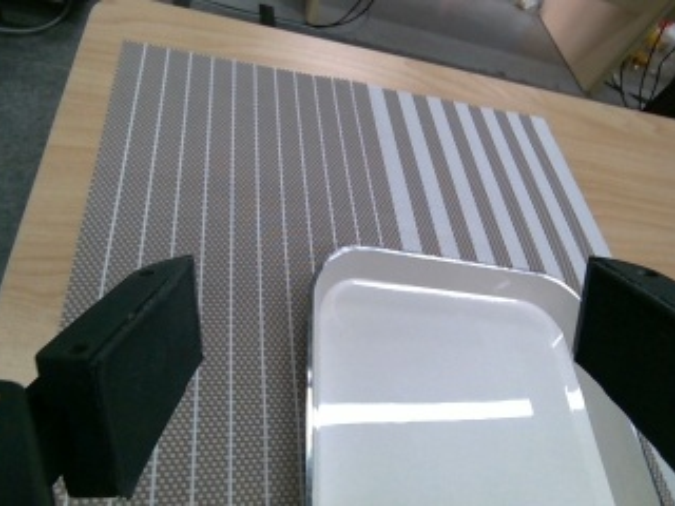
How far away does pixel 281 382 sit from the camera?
0.184 metres

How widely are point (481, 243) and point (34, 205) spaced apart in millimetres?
219

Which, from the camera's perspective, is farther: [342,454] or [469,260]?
[469,260]

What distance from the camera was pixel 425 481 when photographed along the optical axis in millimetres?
180

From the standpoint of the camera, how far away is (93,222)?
0.195 metres

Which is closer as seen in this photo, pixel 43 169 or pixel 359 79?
pixel 43 169

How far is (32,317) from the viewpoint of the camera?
170 mm

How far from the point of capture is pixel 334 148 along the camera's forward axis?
0.262 meters

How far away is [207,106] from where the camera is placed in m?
0.250

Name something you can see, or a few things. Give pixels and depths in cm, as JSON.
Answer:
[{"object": "tray", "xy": [439, 380], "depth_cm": 20.4}]

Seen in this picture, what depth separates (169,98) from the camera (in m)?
0.245

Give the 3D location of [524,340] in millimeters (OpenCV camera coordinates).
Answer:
(95, 44, 229)

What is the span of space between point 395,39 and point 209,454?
1.592m

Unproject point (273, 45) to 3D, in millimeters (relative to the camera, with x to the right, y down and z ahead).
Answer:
(-42, -135, 295)

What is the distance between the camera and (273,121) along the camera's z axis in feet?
0.850

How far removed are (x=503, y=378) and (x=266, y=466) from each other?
0.380 feet

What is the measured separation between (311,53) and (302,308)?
186 millimetres
